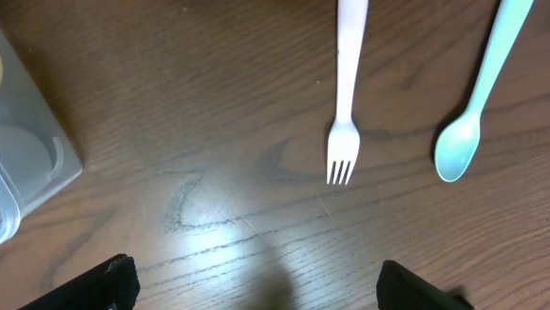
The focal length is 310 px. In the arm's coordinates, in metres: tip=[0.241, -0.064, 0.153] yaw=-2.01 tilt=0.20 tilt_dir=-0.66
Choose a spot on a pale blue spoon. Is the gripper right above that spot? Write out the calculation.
Pale blue spoon: pixel (457, 144)
Going straight down, the gripper lands at: (245, 164)
Offset right in the image ≈ 0.171 m
Offset up in the image ≈ 0.020 m
Image right, in the arm's axes = (cos(yaw), sin(yaw)) = (cos(-2.01), sin(-2.01)) = (-0.425, -0.905)
Image up, in the arm's axes = (-sin(yaw), cos(yaw)) = (0.905, -0.425)
Move = offset right × image right + offset up × image up = 0.171 × (-0.425, -0.905) + 0.020 × (0.905, -0.425) = (-0.055, -0.163) m
Target = tip + move = (0.241, -0.064) + (-0.055, -0.163) = (0.186, -0.227) m
Distance to move = √((-0.055)² + (-0.163)²) = 0.172 m
Lined up (within 0.02 m)? 0.172 ≥ 0.02, so no
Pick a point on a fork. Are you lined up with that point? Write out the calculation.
Fork: pixel (343, 141)
Going straight down, the gripper lands at: (245, 164)
Offset right in the image ≈ 0.078 m
Offset up in the image ≈ 0.021 m
Image right, in the arm's axes = (cos(yaw), sin(yaw)) = (cos(-2.01), sin(-2.01)) = (-0.425, -0.905)
Image up, in the arm's axes = (-sin(yaw), cos(yaw)) = (0.905, -0.425)
Move = offset right × image right + offset up × image up = 0.078 × (-0.425, -0.905) + 0.021 × (0.905, -0.425) = (-0.014, -0.080) m
Target = tip + move = (0.241, -0.064) + (-0.014, -0.080) = (0.227, -0.144) m
Distance to move = √((-0.014)² + (-0.080)²) = 0.081 m
Lined up (within 0.02 m)? 0.081 ≥ 0.02, so no
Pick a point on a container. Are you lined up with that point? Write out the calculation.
Container: pixel (15, 163)
Going straight down, the gripper lands at: (245, 164)
Offset right in the image ≈ -0.141 m
Offset up in the image ≈ 0.016 m
Image right, in the arm's axes = (cos(yaw), sin(yaw)) = (cos(-2.01), sin(-2.01)) = (-0.425, -0.905)
Image up, in the arm's axes = (-sin(yaw), cos(yaw)) = (0.905, -0.425)
Move = offset right × image right + offset up × image up = -0.141 × (-0.425, -0.905) + 0.016 × (0.905, -0.425) = (0.074, 0.121) m
Target = tip + move = (0.241, -0.064) + (0.074, 0.121) = (0.315, 0.057) m
Distance to move = √(0.074² + 0.121²) = 0.142 m
Lined up (within 0.02 m)? 0.142 ≥ 0.02, so no
